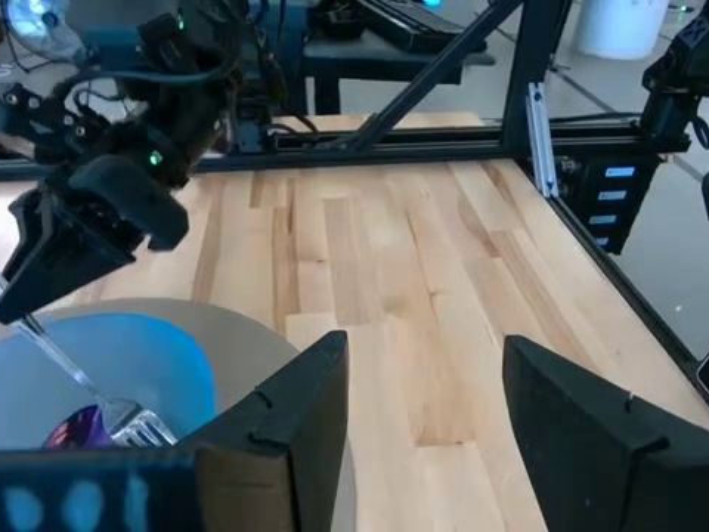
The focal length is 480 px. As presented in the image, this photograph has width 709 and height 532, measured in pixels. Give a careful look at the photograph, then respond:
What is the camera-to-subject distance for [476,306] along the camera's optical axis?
41.9 centimetres

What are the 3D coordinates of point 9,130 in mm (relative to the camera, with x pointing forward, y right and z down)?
(254, -175, -69)

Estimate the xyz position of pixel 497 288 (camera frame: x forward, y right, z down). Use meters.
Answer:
(0.439, 0.133, 0.021)

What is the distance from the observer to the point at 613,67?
9.521 feet

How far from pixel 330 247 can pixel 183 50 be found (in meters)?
0.239

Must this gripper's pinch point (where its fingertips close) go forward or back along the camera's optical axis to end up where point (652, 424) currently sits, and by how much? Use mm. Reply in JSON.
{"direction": "back", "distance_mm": 46}

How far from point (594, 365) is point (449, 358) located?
115mm

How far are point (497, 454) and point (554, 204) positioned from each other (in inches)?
13.71

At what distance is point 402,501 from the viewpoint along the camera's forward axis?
281 millimetres

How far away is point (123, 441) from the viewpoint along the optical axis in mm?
305

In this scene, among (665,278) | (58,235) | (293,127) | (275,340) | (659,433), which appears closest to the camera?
(659,433)

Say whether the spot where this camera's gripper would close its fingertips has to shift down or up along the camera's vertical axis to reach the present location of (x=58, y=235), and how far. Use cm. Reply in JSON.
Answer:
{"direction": "up", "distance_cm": 3.6}

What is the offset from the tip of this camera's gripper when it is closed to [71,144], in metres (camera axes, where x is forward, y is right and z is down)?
(0.156, -0.168, -0.085)

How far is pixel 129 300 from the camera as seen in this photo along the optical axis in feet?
1.409

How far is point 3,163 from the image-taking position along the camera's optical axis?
59.7 cm

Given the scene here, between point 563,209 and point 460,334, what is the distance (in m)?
0.247

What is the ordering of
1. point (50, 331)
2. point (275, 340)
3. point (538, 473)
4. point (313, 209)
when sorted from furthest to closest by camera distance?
point (313, 209)
point (275, 340)
point (50, 331)
point (538, 473)

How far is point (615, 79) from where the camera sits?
9.046ft

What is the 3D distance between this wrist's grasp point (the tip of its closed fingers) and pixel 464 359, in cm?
27.7

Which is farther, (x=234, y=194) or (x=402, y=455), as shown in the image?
(x=234, y=194)

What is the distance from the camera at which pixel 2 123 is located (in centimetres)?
25.3

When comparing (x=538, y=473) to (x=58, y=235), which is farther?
(x=58, y=235)

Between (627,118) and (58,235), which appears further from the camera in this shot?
(627,118)

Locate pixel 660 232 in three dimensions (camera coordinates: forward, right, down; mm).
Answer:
(1743, 1173, -128)

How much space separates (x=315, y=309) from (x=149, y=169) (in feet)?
0.635

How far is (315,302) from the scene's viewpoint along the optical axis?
427mm

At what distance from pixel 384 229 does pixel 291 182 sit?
14.7cm
